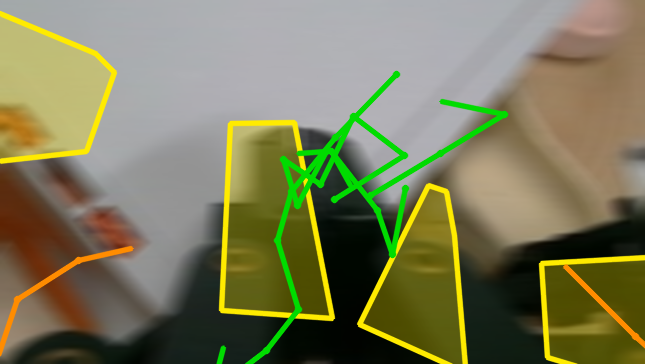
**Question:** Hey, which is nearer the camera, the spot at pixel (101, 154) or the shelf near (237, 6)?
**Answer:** The spot at pixel (101, 154)

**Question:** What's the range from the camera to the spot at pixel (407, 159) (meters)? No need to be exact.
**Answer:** Roughly 0.13 m

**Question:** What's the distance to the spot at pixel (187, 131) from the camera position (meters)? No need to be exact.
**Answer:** Roughly 0.11 m

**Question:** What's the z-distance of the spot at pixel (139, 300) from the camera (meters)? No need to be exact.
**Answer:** Roughly 0.10 m

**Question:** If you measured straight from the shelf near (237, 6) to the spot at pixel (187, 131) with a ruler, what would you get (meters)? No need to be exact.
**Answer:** Roughly 0.04 m

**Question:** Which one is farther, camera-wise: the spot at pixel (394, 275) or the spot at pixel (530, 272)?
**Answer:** The spot at pixel (530, 272)

